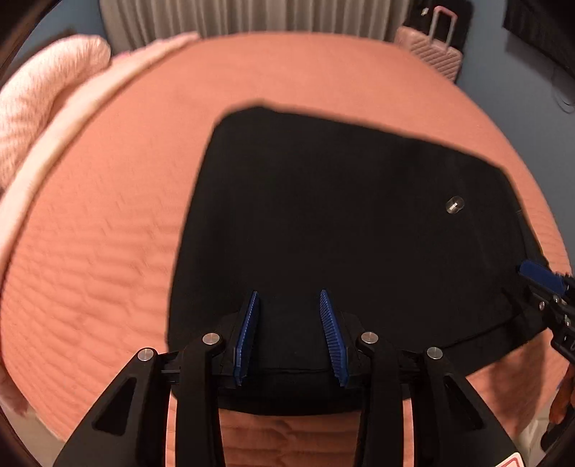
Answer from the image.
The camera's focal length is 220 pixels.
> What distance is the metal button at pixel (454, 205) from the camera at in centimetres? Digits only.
16.9
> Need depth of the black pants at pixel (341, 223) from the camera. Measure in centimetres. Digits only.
15.3
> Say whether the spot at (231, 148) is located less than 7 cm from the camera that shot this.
No
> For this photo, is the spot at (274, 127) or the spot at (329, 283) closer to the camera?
spot at (329, 283)
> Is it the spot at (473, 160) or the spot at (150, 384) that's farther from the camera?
spot at (473, 160)
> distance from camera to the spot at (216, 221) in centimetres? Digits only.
14.6
